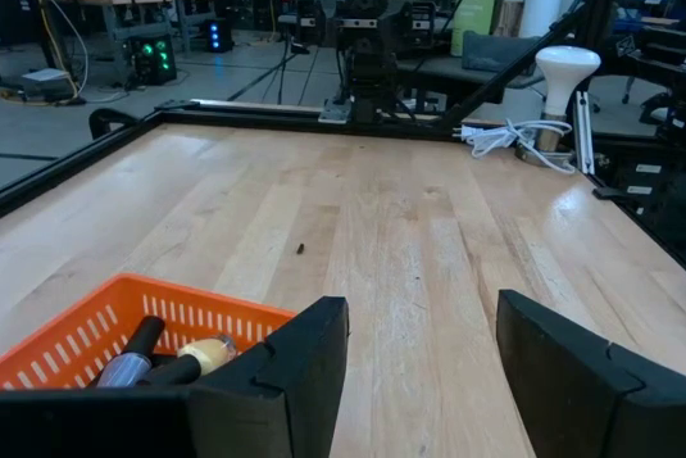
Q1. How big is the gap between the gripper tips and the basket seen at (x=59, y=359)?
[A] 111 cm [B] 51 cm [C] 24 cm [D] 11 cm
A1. C

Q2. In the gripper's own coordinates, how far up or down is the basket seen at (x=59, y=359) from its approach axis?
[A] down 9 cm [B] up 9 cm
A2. A

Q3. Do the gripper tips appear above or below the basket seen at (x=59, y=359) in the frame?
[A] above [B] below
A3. A

